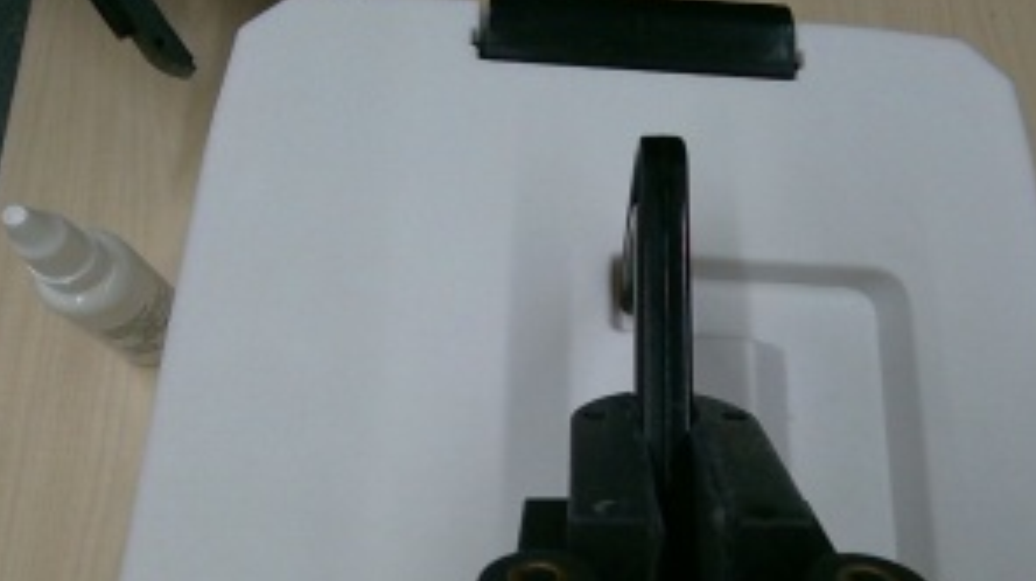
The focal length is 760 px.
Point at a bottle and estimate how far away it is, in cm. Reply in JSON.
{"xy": [92, 281], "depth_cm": 23.2}
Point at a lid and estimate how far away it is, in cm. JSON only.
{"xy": [365, 330], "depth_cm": 14.8}
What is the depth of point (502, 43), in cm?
16.6
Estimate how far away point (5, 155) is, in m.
0.30
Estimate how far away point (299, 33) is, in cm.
16.6
